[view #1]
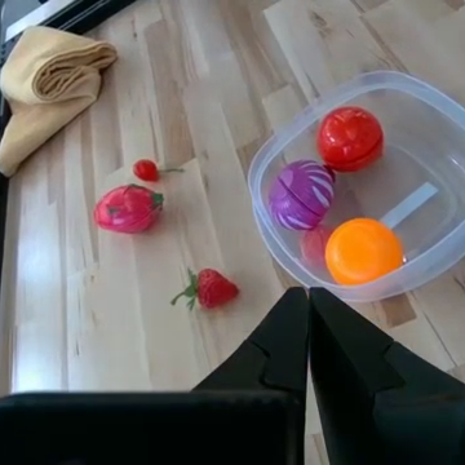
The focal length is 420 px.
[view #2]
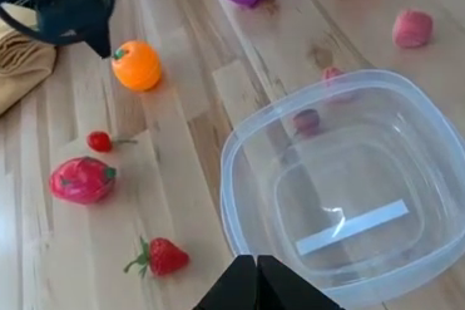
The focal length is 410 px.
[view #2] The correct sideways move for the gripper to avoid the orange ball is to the right.
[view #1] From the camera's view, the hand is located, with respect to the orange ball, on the left.
